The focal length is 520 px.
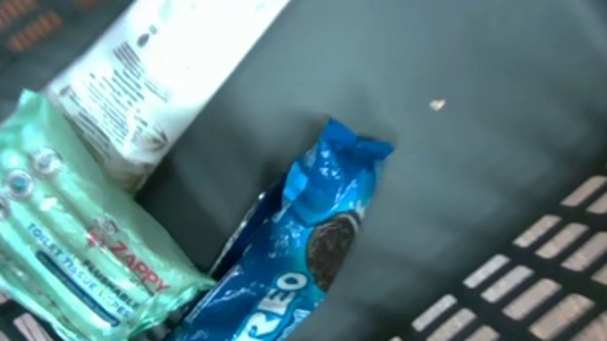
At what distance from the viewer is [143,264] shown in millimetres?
251

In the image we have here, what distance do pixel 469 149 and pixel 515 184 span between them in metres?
0.035

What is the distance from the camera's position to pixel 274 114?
293 millimetres

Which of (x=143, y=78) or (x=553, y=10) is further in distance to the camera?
(x=553, y=10)

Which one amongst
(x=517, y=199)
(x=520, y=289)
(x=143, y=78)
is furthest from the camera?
(x=517, y=199)

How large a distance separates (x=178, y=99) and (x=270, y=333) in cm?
12.6

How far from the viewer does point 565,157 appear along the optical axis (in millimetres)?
297

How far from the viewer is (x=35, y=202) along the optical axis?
244mm

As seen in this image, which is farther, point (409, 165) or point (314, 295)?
point (409, 165)

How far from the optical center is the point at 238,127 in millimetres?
293

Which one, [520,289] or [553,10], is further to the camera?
[553,10]

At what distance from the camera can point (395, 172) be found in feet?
0.970

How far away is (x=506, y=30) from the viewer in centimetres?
29.8

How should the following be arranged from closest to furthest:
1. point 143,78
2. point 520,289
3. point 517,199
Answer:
point 520,289
point 143,78
point 517,199

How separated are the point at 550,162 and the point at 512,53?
6.9 centimetres

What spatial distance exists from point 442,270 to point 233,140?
0.141m

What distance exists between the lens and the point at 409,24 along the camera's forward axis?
11.65 inches

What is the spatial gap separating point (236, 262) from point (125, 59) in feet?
0.369

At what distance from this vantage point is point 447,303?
0.270 metres

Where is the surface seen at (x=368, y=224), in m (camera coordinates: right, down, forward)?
(0.038, 0.031, 0.296)

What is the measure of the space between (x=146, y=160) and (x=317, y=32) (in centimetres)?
11.6

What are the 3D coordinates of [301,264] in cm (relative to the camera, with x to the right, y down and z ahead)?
(0.0, 4.8, 26.1)

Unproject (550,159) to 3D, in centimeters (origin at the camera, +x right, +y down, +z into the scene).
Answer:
(14.9, -0.7, 29.7)
